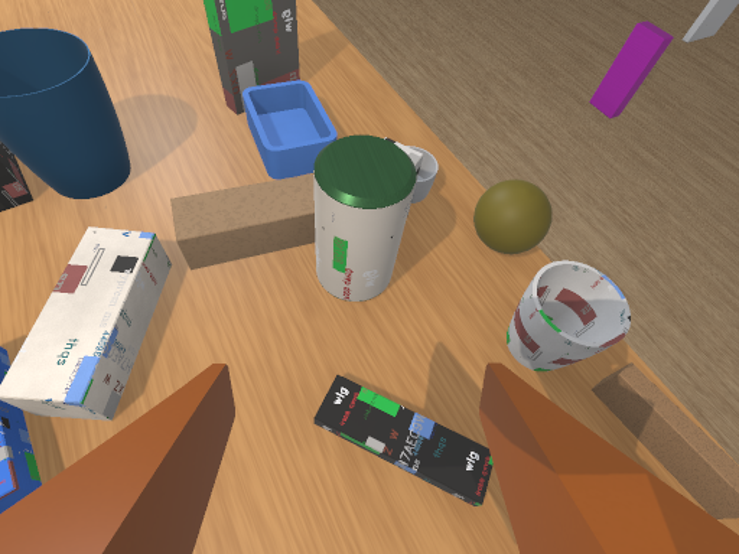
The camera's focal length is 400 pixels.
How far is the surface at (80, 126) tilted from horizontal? Approx. 87 degrees.
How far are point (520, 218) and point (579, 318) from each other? Approx. 3.6 in.
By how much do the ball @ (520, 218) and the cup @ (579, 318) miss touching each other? Approx. 1.7 in.
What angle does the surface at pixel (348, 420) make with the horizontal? Approx. 0 degrees.
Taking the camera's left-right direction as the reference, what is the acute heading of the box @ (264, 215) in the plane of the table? Approx. 20 degrees.
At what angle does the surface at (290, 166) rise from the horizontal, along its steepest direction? Approx. 90 degrees.
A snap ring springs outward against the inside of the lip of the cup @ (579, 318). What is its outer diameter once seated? Approx. 2.4 in.
